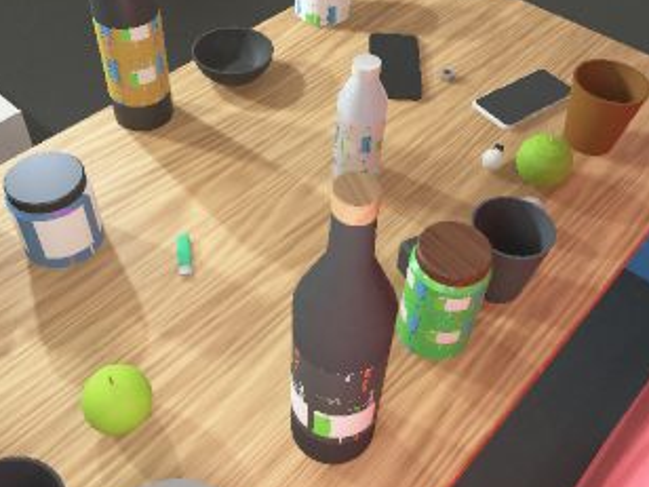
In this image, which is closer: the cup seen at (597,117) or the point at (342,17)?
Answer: The cup seen at (597,117).
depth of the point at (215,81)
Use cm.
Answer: 94.6 centimetres.
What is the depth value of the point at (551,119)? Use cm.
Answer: 95.5 centimetres.
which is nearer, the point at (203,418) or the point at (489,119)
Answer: The point at (203,418).
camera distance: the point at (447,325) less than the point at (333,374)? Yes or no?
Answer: No.
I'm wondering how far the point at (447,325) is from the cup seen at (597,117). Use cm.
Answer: 37.3 centimetres.
